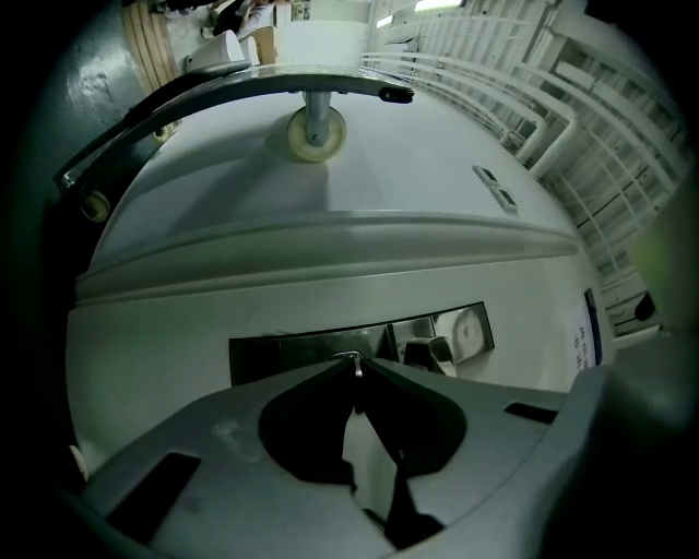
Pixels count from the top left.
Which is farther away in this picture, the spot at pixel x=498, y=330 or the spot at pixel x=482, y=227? the spot at pixel x=482, y=227
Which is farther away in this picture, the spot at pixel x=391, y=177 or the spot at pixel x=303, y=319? the spot at pixel x=391, y=177
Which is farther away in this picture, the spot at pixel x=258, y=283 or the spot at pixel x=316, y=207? the spot at pixel x=316, y=207
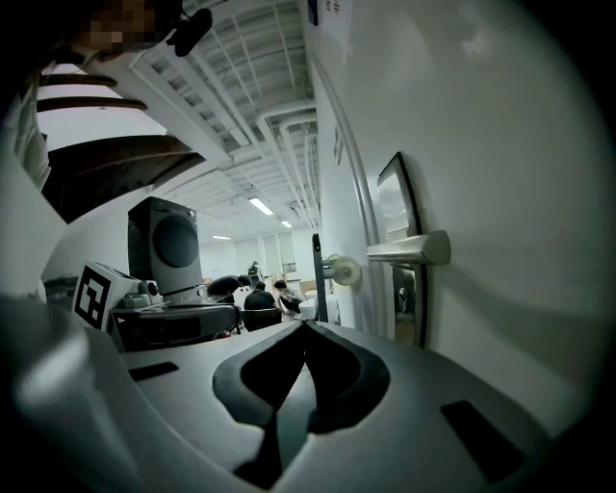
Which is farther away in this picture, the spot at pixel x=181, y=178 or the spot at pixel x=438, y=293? the spot at pixel x=181, y=178
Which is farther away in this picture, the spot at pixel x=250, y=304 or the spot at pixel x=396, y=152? the spot at pixel x=250, y=304
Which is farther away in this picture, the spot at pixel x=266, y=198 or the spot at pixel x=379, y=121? the spot at pixel x=266, y=198
